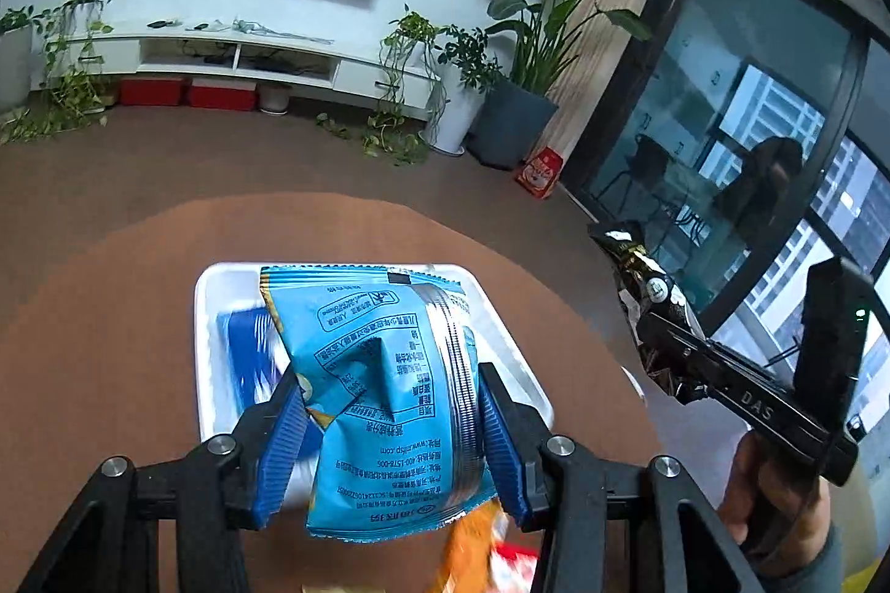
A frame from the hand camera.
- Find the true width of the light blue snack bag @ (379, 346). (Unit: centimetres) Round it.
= 5
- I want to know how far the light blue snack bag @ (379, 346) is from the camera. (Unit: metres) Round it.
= 0.10
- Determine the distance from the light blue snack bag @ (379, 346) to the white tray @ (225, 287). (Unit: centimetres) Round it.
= 23
